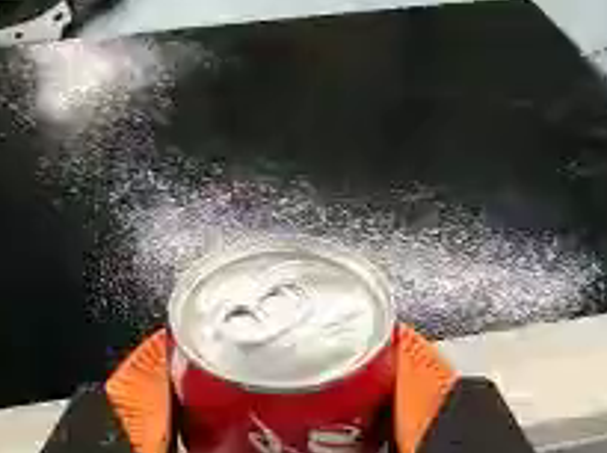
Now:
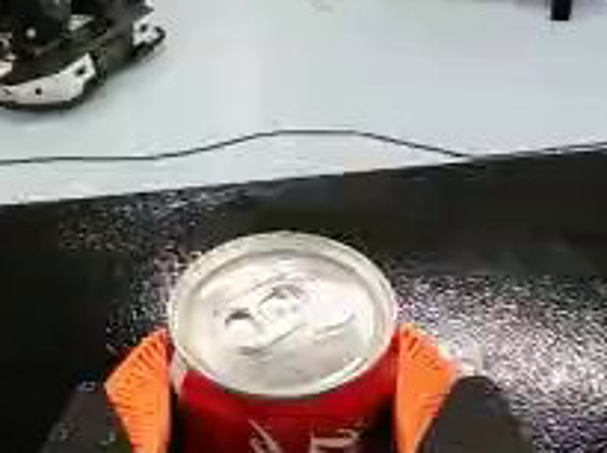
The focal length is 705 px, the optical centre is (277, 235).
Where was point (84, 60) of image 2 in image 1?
[61, 7]
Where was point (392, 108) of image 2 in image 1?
hidden
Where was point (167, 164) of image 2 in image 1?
hidden
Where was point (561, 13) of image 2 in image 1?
out of view
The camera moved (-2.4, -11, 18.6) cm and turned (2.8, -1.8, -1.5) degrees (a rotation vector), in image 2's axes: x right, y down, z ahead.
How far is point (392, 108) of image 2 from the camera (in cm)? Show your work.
In image 1: hidden, so can't triangulate
Estimated depth ≈ 203.7 cm
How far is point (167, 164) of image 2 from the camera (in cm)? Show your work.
In image 1: hidden, so can't triangulate
Estimated depth ≈ 182.1 cm
